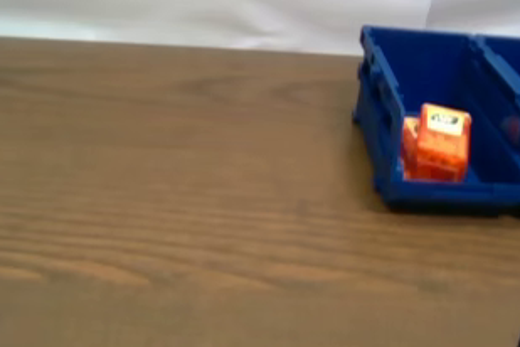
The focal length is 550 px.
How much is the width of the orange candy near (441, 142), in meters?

0.047 meters.

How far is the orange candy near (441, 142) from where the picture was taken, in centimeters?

39.1 centimeters.

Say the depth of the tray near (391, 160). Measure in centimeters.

38.5 centimeters.

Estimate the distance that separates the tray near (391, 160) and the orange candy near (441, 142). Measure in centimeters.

4.0 centimeters.

